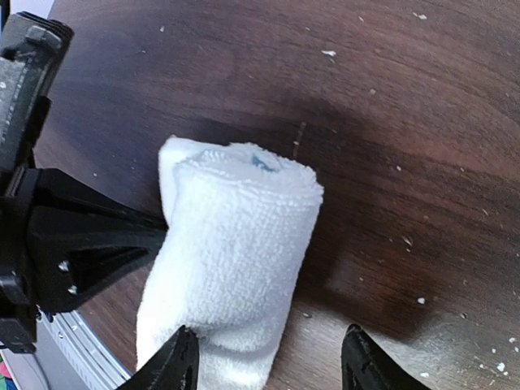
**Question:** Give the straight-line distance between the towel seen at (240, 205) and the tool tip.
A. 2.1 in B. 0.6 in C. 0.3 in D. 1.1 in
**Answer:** A

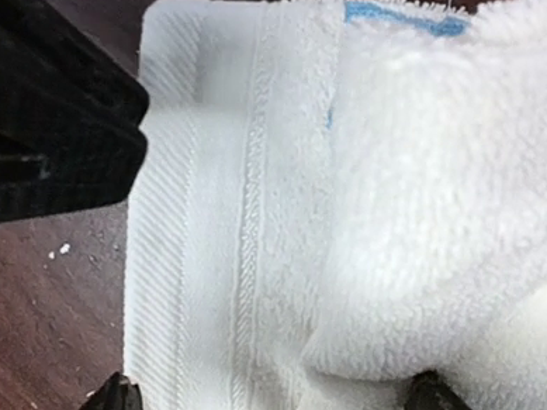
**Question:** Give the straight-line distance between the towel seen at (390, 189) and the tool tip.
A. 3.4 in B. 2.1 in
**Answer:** B

